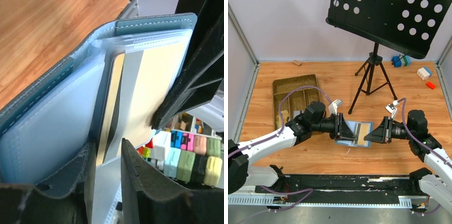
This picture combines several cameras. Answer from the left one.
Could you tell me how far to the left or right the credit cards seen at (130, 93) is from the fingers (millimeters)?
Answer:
Right 13 mm.
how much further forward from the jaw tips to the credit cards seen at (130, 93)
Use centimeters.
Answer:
1.0 cm.
